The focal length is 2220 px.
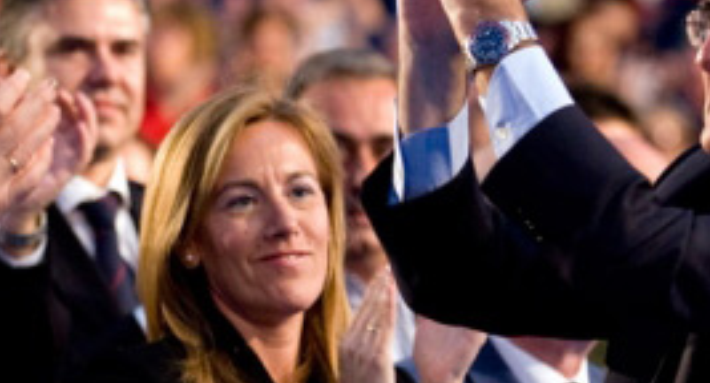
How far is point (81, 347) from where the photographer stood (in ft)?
13.7

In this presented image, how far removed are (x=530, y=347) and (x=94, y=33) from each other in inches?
54.6

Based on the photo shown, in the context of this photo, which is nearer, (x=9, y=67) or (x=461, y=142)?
(x=461, y=142)

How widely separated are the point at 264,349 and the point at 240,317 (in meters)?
0.07

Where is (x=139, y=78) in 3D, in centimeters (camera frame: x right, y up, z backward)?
(-51, 27, -519)

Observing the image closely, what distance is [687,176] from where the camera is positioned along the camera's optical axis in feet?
10.9

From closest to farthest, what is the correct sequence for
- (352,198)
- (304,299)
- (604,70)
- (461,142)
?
(461,142)
(304,299)
(352,198)
(604,70)

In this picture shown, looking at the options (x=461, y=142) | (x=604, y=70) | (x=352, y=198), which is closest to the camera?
(x=461, y=142)

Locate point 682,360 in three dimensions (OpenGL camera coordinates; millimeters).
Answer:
(435, -225, -3014)

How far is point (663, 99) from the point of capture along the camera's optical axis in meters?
10.6

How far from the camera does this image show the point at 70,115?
439cm

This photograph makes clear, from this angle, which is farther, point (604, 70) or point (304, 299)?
point (604, 70)

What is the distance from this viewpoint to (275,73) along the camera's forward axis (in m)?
7.88

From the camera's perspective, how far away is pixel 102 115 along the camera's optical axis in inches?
198

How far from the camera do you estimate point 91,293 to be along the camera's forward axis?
4486 mm

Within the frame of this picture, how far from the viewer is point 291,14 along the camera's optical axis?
9.32 meters

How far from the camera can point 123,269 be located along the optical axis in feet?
15.3

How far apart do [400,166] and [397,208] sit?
0.19 feet

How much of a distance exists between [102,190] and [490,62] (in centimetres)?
216

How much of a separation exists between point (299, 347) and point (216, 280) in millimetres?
205

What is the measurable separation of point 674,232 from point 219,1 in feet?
25.6

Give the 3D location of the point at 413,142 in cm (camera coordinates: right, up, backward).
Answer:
(8, 7, -300)

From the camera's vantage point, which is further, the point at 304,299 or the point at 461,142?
the point at 304,299
